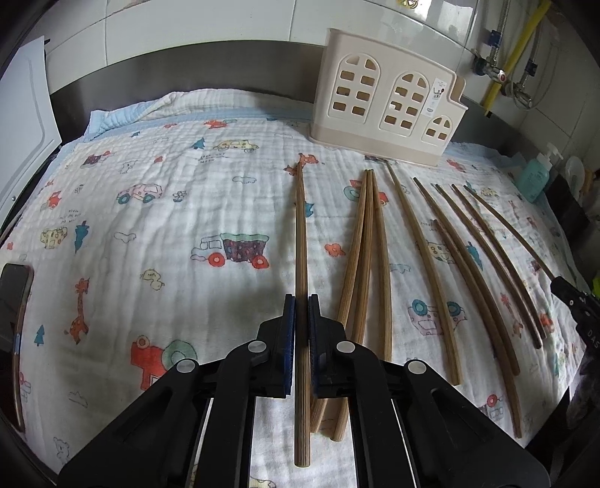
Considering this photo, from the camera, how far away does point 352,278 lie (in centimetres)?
14.9

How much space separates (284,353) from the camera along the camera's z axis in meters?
0.076

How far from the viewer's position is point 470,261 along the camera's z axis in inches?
6.87

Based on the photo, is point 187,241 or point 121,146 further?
point 121,146

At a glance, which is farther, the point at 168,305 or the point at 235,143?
the point at 235,143

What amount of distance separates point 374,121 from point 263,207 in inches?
6.53

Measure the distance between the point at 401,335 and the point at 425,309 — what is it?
1.18 inches

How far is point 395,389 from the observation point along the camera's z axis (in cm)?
6.1

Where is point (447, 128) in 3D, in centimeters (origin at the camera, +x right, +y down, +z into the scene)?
(18.8, -14.7, 22.9)

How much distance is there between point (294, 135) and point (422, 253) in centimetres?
19.9

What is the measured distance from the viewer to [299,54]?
260 millimetres

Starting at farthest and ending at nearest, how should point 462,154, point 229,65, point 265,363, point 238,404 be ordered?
point 462,154 → point 229,65 → point 265,363 → point 238,404

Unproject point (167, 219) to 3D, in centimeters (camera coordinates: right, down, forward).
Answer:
(-10.6, -1.9, 15.8)

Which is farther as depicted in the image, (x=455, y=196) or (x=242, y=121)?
(x=242, y=121)

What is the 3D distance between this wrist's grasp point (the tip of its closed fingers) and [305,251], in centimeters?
3.8

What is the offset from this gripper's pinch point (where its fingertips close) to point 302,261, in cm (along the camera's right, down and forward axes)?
(0.0, -2.3, 1.9)

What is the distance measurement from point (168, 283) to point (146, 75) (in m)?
0.351

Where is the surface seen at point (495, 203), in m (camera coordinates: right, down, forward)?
(0.298, -0.061, 0.262)

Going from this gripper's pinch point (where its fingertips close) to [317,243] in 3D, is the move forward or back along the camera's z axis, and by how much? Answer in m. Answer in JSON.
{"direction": "forward", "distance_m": 0.036}

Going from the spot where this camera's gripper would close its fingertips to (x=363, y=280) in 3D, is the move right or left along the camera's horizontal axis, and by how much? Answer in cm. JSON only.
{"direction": "right", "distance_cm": 4.1}

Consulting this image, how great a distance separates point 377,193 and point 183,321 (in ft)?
0.632

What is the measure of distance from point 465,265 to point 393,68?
0.207m

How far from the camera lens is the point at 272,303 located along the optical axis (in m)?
0.134

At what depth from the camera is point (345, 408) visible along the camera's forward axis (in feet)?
0.327

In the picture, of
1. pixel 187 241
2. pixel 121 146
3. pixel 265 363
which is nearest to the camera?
pixel 265 363

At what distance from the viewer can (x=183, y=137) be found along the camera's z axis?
0.766 feet

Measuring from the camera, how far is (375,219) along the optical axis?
0.190 m
